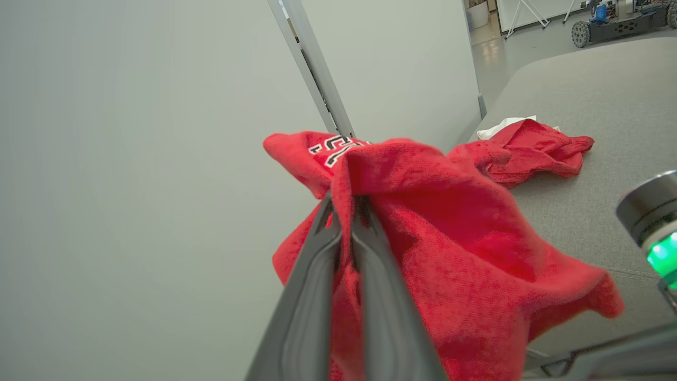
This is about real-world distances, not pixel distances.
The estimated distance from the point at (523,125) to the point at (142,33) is 69 cm.
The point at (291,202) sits 64 cm from the camera.
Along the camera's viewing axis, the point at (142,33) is 40 cm out.
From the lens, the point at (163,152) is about 45 cm away.
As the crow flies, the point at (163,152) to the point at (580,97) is 100 cm.
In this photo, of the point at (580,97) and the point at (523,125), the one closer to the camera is the point at (523,125).
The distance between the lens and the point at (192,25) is 45 cm.
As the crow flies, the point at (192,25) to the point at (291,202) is 41 cm.
